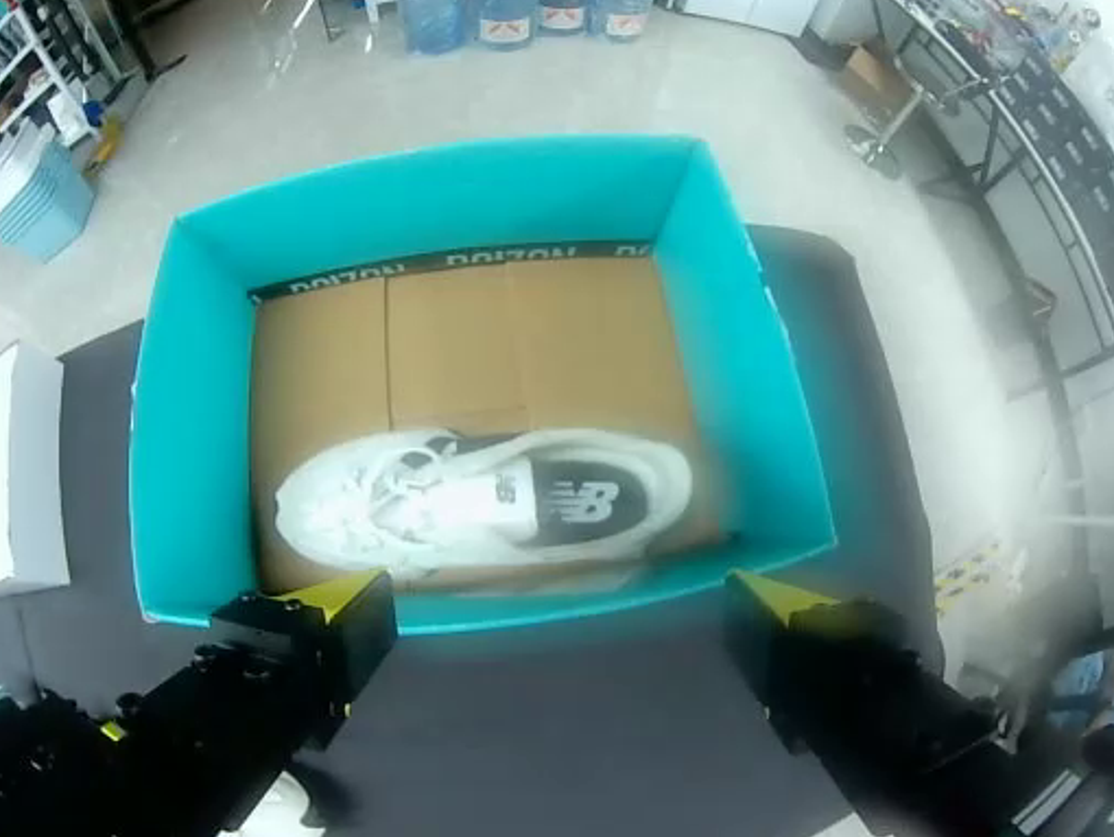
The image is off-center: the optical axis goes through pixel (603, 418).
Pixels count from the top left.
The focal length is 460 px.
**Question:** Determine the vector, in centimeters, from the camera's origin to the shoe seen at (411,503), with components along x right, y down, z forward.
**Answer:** -8.9, 5.5, 25.6

